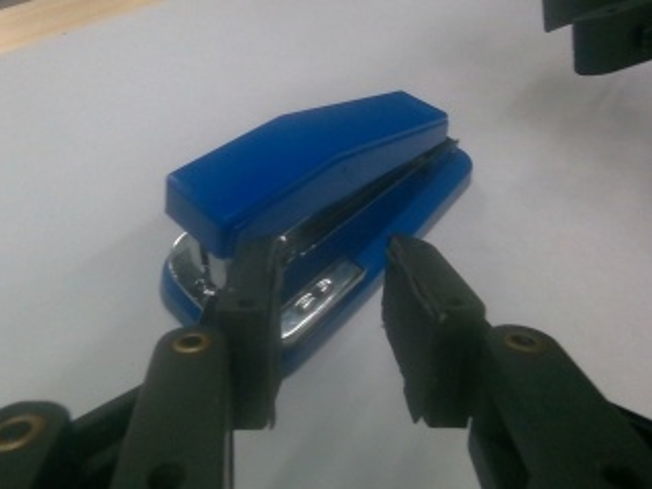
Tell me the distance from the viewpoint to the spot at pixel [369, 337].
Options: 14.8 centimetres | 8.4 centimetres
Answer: 14.8 centimetres
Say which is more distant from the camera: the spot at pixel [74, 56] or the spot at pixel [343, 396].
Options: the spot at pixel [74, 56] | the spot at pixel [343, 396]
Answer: the spot at pixel [74, 56]
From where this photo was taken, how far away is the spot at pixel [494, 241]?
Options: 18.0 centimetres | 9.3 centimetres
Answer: 18.0 centimetres
